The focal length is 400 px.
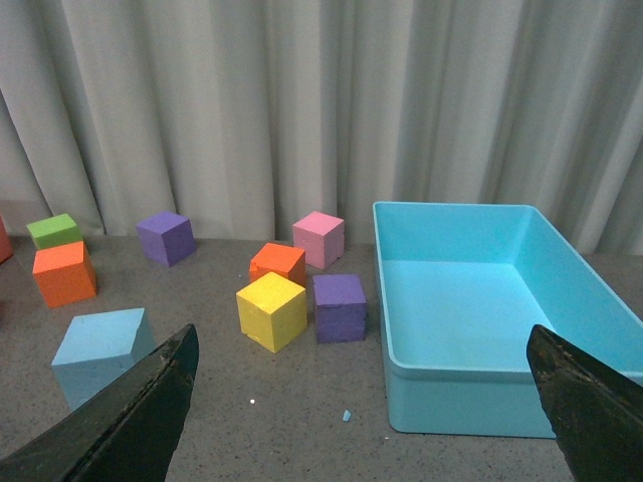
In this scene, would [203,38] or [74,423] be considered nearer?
[74,423]

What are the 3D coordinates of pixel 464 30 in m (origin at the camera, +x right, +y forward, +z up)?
(0.206, 0.572, 0.311)

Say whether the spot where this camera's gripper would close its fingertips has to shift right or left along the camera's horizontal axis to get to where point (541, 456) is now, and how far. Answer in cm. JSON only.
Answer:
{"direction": "right", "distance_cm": 19.1}

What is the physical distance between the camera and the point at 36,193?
68.9 cm

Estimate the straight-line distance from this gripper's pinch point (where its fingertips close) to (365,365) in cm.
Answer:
37.7

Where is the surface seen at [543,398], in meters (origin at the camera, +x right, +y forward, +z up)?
(0.051, 0.092, -0.036)

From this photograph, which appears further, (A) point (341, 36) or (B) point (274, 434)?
(A) point (341, 36)

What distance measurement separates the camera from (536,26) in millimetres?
561

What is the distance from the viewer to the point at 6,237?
26.04 inches

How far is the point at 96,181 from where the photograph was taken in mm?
689

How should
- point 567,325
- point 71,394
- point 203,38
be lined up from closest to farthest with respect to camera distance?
1. point 71,394
2. point 567,325
3. point 203,38

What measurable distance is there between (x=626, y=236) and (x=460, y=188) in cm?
30.8

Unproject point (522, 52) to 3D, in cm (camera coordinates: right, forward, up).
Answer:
(29.0, 57.2, 27.9)

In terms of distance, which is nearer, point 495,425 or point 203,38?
point 495,425

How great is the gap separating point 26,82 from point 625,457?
2.467 ft

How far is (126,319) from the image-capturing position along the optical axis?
37.2 centimetres

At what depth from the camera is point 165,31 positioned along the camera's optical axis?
1.861 ft

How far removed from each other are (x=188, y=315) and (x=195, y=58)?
364mm

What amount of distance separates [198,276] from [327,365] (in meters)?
0.266

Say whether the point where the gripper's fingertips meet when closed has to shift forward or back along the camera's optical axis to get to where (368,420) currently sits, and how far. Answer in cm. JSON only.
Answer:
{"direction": "forward", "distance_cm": 29.4}

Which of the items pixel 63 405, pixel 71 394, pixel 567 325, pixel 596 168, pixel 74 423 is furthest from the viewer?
pixel 596 168

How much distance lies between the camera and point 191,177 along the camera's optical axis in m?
0.678

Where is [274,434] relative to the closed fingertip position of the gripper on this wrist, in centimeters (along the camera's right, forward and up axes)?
(-5.3, 28.3, -15.9)

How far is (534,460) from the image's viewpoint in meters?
0.357

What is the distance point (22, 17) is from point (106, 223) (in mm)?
331

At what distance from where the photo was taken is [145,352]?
0.371 m

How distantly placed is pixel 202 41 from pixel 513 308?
56.5cm
